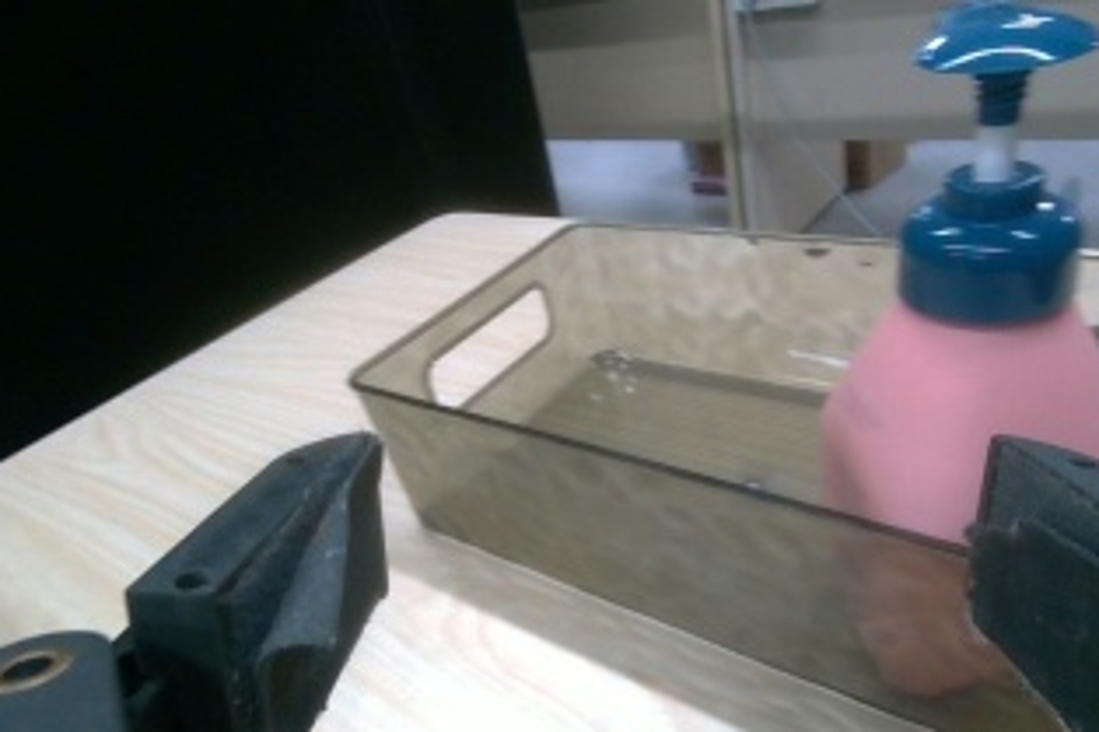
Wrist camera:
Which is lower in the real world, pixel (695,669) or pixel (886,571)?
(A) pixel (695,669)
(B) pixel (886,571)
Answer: (A)
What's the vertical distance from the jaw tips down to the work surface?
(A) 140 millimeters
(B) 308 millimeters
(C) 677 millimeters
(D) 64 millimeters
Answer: (A)
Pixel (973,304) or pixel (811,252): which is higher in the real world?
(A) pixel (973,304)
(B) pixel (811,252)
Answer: (A)
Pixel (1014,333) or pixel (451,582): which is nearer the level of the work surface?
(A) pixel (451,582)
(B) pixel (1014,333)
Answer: (A)
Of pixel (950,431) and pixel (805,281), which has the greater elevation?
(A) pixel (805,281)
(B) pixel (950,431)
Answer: (B)
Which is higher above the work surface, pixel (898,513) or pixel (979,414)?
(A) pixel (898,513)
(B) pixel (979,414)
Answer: (B)
